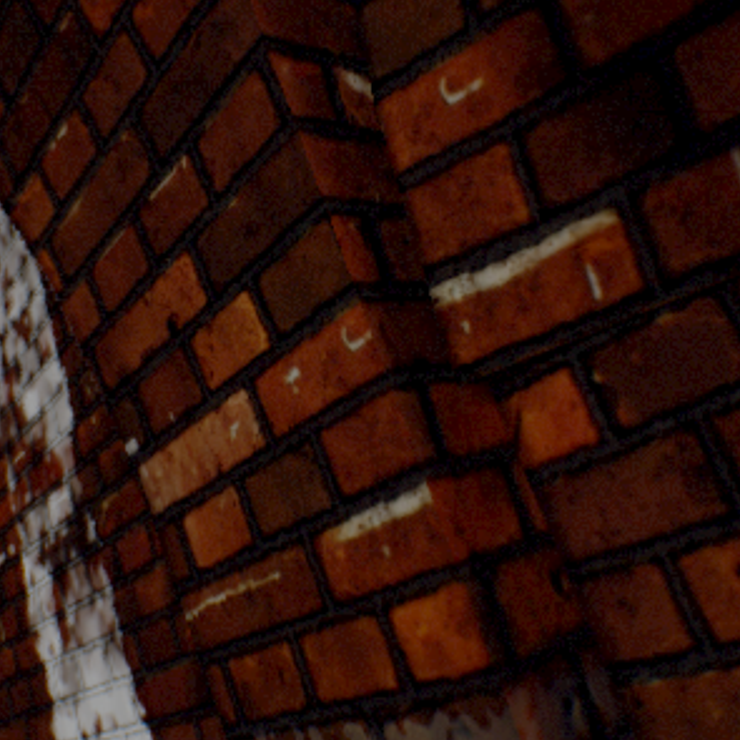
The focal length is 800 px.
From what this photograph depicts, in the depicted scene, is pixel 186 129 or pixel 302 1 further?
pixel 186 129

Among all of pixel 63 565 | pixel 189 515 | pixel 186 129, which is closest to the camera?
pixel 186 129

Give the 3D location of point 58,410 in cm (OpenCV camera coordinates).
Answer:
(-74, 9, 187)

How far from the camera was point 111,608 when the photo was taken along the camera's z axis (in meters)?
1.73

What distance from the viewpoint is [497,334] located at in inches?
31.4

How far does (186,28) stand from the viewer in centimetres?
88

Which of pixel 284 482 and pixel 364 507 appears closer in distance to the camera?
pixel 364 507

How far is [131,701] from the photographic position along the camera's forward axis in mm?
1692

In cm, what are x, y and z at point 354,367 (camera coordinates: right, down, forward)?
(-2, -1, 81)

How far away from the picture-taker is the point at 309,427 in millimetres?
869

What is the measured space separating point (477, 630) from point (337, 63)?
1.99 feet

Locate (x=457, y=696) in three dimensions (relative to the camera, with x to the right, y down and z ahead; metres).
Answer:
(0.08, 0.29, 0.78)

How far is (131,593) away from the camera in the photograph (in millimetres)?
1664

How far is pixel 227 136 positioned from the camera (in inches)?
34.6

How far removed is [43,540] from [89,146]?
1.24m

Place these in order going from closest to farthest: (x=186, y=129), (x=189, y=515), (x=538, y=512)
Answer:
(x=538, y=512), (x=186, y=129), (x=189, y=515)

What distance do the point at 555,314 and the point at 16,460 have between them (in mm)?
1742

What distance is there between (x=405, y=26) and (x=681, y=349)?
0.45 m

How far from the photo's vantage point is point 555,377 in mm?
800

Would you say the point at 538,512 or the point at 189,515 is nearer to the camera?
the point at 538,512

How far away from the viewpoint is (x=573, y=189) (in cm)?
74

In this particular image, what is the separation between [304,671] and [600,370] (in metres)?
0.47

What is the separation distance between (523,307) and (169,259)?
1.52ft
